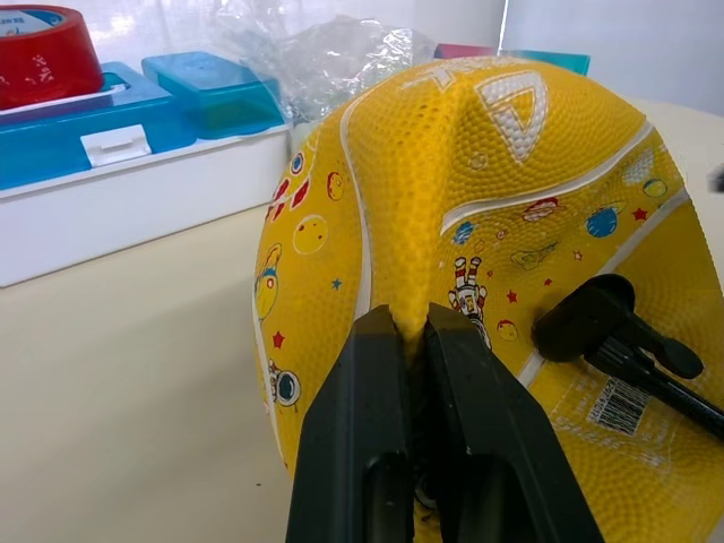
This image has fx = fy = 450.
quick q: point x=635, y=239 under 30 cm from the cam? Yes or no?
Yes.
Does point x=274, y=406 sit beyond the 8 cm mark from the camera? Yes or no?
Yes.
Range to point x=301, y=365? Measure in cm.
11.9 cm.
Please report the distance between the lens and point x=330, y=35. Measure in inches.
14.4 in.
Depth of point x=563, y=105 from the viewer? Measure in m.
0.119 m.
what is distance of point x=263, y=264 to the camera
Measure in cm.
14.0 cm.
